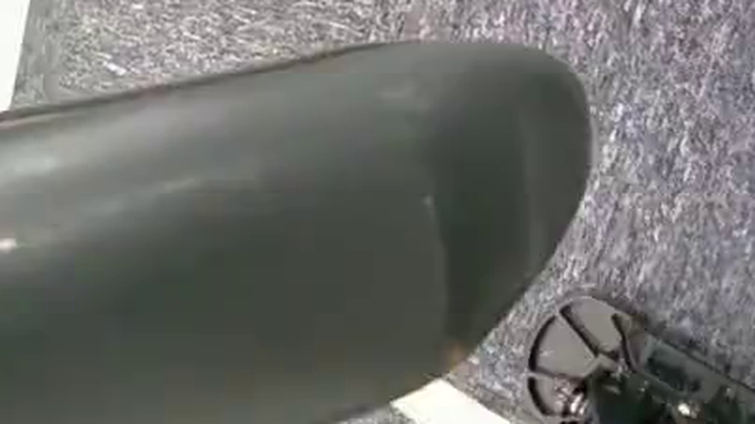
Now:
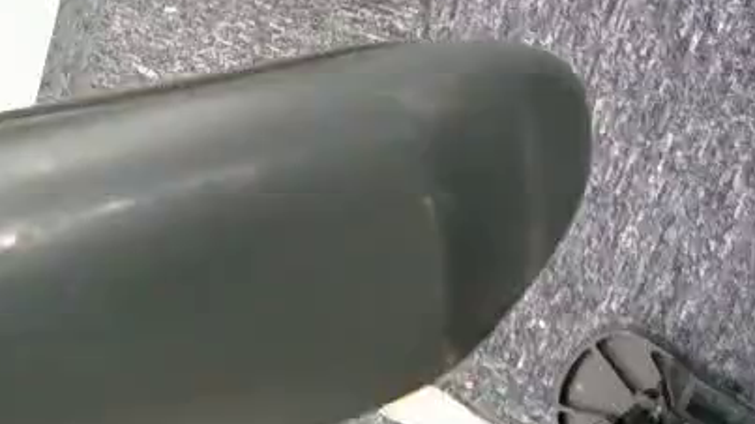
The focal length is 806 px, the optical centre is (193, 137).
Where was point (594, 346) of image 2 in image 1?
[559, 312]
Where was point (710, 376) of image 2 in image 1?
[668, 334]
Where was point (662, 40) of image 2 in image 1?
[607, 14]
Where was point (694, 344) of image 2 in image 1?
[651, 305]
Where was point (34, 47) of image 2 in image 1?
[6, 51]
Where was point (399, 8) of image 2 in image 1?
out of view
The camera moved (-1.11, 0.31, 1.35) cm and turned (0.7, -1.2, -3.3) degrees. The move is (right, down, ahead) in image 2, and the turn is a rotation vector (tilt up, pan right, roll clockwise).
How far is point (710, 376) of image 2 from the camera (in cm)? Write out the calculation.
Match in image 1: (668, 334)
Lens distortion: too large to triangulate
Depth by eye ≈ 47.6 cm
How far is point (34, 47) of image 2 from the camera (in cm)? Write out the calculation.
Match in image 1: (6, 51)
Lens distortion: small
With the camera's turn undone = (6, 51) rotated by (-0.7, 1.2, 3.3) degrees = (29, 51)
Parallax in x = 29 − 34 = -5 px, too small to triangulate
Depth by eye ≈ 109.0 cm
